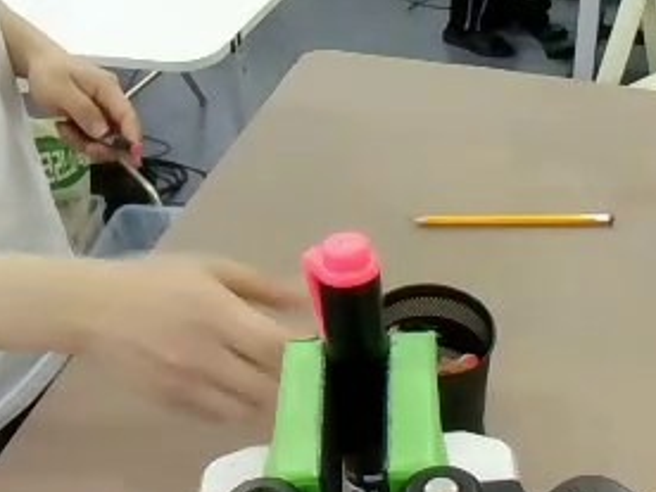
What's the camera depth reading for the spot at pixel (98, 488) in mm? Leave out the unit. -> 563
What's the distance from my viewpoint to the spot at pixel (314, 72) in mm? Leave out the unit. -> 1004
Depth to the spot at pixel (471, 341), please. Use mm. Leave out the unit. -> 552
